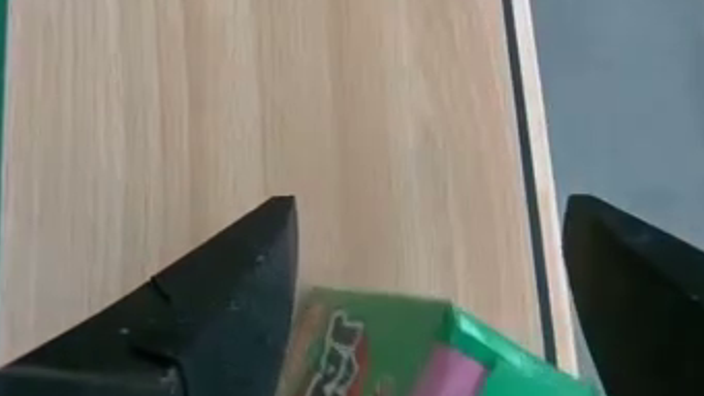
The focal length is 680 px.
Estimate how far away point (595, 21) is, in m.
1.350
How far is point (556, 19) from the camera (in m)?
1.325
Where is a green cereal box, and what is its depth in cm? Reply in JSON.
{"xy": [420, 390], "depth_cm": 13.2}
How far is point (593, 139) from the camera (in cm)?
130.1
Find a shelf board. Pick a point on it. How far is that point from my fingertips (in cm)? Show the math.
Where the fingertips would meet: pixel (450, 232), depth ~ 10.9 cm
Shelf board: pixel (263, 19), depth ~ 25.5 cm
Ahead = object depth - fingertip depth = 25.5 - 10.9 = 14.6 cm
Right of the fingertips ~ -5.7 cm
Down from the fingertips ~ -5.6 cm
Total distance = sqrt(ahead**2 + right**2 + down**2) = sqrt(14.6**2 + (-5.7)**2 + (-5.6)**2) = 16.6 cm
